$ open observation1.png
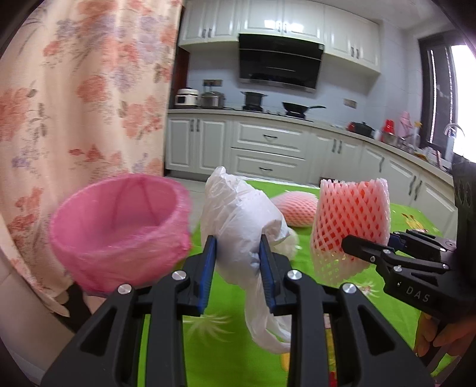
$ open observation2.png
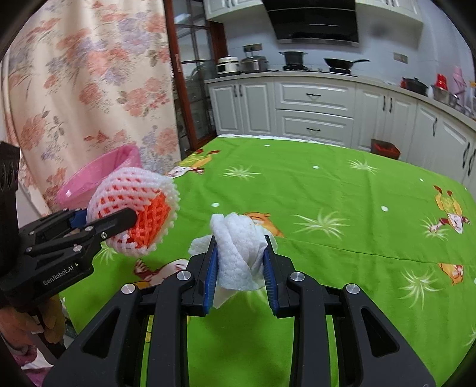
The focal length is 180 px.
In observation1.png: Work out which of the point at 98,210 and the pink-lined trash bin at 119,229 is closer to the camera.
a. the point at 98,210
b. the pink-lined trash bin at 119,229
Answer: a. the point at 98,210
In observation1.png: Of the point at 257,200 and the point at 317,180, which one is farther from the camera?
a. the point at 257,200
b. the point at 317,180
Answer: b. the point at 317,180
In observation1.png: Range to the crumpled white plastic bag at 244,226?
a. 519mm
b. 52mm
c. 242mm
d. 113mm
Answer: d. 113mm
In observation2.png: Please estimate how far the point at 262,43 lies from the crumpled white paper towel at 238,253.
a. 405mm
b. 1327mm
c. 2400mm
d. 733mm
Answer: c. 2400mm
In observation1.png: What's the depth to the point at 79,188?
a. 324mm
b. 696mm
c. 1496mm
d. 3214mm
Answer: a. 324mm
